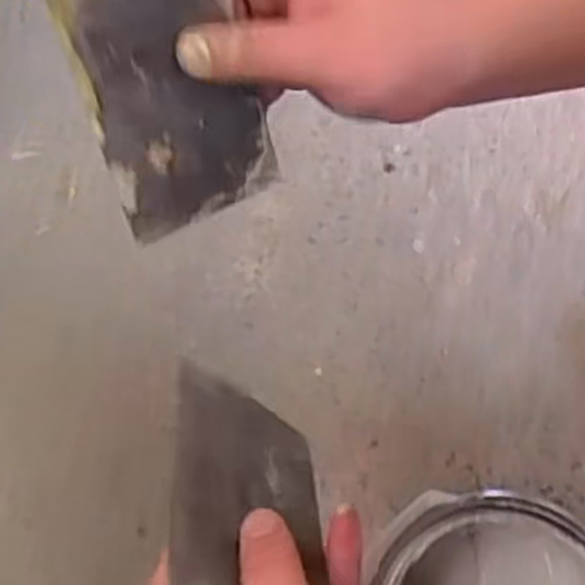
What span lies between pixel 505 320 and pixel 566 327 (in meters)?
0.05

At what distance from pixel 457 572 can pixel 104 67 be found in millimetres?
376

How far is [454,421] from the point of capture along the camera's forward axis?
681mm

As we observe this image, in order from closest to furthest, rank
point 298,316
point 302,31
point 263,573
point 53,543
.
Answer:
1. point 263,573
2. point 302,31
3. point 53,543
4. point 298,316

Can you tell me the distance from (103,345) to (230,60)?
1.293ft

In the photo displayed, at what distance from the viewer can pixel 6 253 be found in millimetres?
735

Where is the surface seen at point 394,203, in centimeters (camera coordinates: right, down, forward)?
(8.9, -7.7, 75.6)

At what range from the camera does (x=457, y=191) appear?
0.76 m

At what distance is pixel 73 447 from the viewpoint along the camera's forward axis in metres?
0.67

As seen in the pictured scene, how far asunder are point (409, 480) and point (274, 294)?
184 millimetres

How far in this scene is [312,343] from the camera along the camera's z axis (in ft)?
2.32

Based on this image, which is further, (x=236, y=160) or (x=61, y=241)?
(x=61, y=241)

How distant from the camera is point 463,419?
682 mm

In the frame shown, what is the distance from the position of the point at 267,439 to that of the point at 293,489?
0.086ft

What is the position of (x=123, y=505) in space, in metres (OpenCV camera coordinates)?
(-0.123, 0.156, 0.652)

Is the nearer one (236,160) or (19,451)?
(236,160)

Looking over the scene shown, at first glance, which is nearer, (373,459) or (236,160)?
(236,160)

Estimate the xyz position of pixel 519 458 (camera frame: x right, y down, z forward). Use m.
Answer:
(0.173, 0.127, 0.669)

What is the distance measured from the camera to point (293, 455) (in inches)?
16.09

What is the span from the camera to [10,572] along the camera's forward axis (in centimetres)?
62.8

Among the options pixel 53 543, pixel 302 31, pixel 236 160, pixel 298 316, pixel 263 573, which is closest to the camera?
pixel 263 573

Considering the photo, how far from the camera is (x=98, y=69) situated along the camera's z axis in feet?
1.15

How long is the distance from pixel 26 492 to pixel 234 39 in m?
0.43
